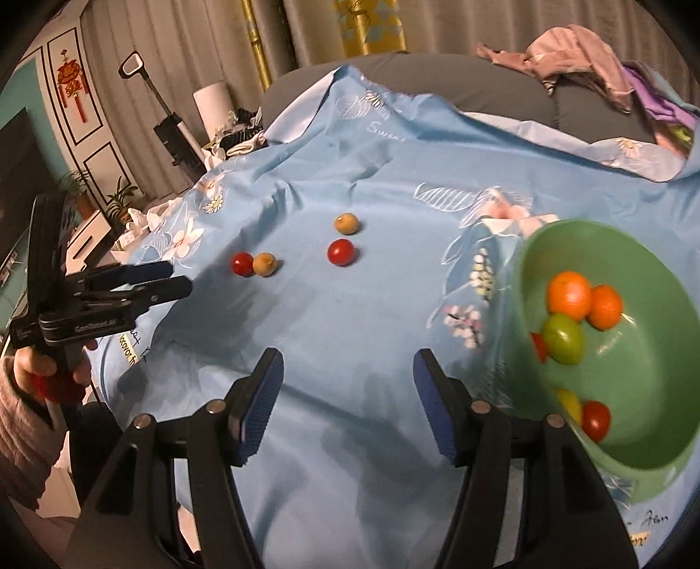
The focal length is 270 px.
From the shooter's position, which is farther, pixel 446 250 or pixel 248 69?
pixel 248 69

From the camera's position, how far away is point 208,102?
87.9 cm

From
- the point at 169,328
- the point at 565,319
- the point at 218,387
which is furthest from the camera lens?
the point at 169,328

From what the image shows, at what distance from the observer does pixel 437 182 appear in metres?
0.35

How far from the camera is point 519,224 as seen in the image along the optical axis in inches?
8.87

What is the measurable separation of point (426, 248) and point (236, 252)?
0.22 m

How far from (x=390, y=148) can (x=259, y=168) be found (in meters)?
0.26

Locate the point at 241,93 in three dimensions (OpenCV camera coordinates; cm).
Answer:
(-54.3, -95.1, 99.0)

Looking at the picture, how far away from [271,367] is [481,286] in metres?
0.16

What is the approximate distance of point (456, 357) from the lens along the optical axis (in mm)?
162

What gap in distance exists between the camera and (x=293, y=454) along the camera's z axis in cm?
15.4

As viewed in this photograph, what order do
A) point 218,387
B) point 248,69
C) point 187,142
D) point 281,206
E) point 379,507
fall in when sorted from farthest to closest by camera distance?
point 187,142, point 248,69, point 281,206, point 218,387, point 379,507

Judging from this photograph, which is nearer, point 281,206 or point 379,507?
point 379,507

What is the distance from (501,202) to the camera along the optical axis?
260 millimetres

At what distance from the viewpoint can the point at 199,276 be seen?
26.9cm

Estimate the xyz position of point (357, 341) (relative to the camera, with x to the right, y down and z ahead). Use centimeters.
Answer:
(0.5, 4.5, 21.9)

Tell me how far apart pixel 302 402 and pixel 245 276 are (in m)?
0.18

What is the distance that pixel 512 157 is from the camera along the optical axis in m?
0.40

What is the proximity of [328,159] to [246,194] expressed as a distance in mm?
176

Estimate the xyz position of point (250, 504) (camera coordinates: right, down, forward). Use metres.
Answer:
(-0.071, 0.153, 0.132)

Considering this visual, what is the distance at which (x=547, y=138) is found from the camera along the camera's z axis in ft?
1.17

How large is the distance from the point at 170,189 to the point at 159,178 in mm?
155

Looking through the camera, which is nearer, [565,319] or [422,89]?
[565,319]
